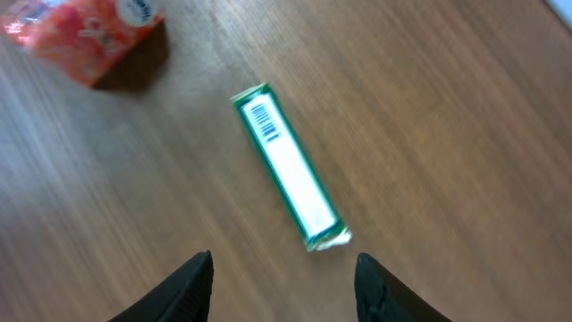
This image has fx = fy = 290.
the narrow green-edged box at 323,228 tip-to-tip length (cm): 10.0
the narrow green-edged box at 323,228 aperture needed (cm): 2.1
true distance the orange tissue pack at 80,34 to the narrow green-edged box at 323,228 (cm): 17.2
